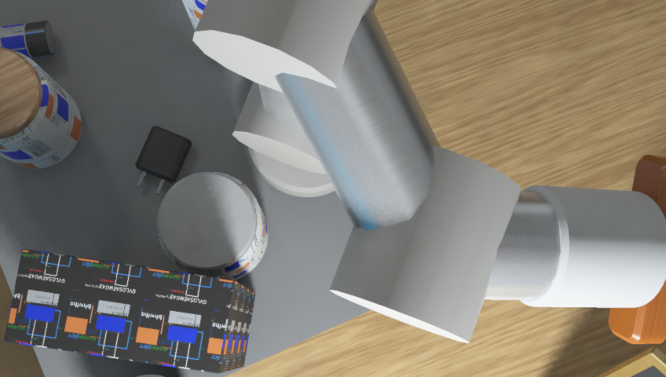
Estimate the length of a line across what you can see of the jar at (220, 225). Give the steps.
Actual size ≈ 9.5 cm
Edges: (158, 216), (267, 232)
Size in pixels = √((267 − 158)² + (232 − 216)²) = 110 px
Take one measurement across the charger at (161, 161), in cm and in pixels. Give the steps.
Actual size ≈ 3.9 cm
Edges: (141, 152), (179, 170)
Size in pixels = √((179 − 141)² + (170 − 152)²) = 42 px
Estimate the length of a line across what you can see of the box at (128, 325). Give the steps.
Actual size ≈ 6.7 cm
Edges: (123, 359), (137, 265)
Size in pixels = √((137 − 123)² + (359 − 265)²) = 95 px
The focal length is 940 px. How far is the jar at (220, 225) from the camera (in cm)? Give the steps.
Depth = focal length × actual size / size in pixels = 940 × 9.5 / 110 = 81.2 cm
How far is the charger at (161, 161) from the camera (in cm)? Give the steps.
Depth = focal length × actual size / size in pixels = 940 × 3.9 / 42 = 87.3 cm
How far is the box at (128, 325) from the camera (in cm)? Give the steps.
Depth = focal length × actual size / size in pixels = 940 × 6.7 / 95 = 66.3 cm
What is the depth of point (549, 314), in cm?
87.1
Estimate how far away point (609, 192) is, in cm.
58.1
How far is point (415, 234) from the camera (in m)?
0.51
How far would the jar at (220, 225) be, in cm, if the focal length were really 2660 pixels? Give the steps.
Depth = focal length × actual size / size in pixels = 2660 × 9.5 / 110 = 229.7 cm
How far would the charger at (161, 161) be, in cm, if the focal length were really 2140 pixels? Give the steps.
Depth = focal length × actual size / size in pixels = 2140 × 3.9 / 42 = 198.7 cm
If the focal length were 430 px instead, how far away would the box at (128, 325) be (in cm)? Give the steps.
Depth = focal length × actual size / size in pixels = 430 × 6.7 / 95 = 30.3 cm
